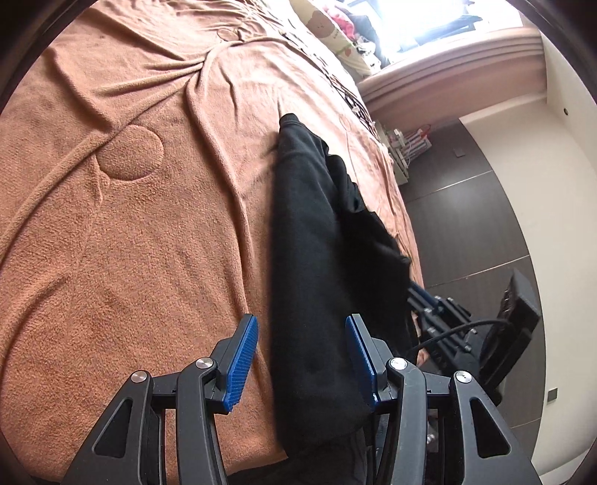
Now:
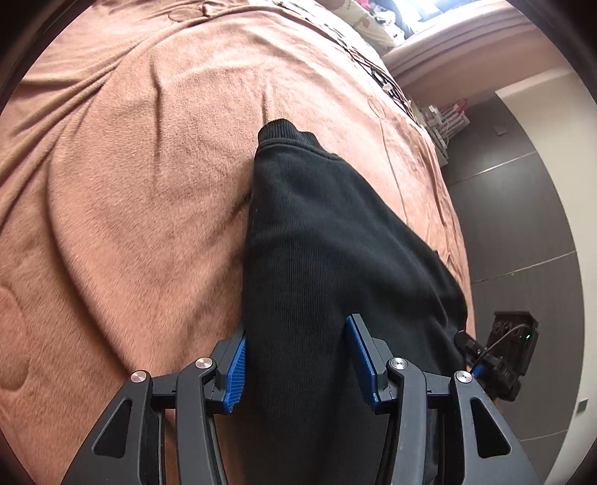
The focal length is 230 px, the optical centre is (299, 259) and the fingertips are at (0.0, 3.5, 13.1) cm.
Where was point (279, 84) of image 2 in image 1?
[285, 98]
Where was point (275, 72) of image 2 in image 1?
[282, 90]
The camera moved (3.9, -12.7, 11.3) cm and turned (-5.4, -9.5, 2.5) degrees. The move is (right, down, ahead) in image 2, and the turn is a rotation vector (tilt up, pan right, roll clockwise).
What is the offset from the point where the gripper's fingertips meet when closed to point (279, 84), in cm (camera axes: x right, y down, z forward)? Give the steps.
In image 1: (285, 98)
Lens distortion: too large to triangulate
Estimated depth ~ 19.1 cm
Right of the camera ~ -2.1 cm
Down from the camera ~ -18.6 cm
From the fingertips = (right, down, depth) - fingertips = (-2.1, -18.6, 19.1) - (0.0, 3.5, 13.1) = (-2.1, -22.1, 6.0) cm
Would the fingertips close on that exact spot? no
